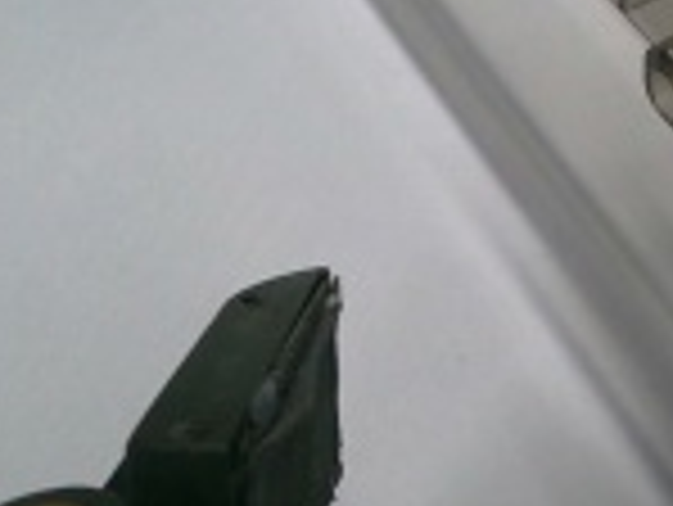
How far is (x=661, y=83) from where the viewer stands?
81mm

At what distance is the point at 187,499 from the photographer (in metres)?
0.070

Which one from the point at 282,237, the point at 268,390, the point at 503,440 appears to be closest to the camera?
the point at 268,390

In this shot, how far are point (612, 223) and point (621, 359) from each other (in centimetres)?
2.2

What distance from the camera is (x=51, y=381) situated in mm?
140

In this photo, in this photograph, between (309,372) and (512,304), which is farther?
(512,304)

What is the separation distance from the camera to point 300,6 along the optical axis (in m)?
0.174

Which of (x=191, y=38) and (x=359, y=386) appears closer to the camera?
(x=359, y=386)

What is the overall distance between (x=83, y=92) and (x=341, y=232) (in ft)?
0.172

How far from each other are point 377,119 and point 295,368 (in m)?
0.081

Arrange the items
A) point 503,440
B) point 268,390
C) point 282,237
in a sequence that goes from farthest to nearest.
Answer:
point 282,237, point 503,440, point 268,390

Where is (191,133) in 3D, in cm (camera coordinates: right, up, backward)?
(-2.2, 1.9, -16.2)

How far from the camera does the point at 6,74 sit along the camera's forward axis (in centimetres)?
17.4

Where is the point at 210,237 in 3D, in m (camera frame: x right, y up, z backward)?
(-0.018, 0.002, -0.150)

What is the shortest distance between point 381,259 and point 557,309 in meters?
0.027

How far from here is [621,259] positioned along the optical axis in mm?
138

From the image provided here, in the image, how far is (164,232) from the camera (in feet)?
0.498

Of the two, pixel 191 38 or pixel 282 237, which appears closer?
pixel 282 237

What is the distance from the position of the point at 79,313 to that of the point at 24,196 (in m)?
0.024

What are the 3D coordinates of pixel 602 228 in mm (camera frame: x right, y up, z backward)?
(39, 4, -141)

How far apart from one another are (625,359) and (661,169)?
1.32 inches

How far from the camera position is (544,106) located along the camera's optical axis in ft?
0.509

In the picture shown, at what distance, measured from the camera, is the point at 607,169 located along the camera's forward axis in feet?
0.481
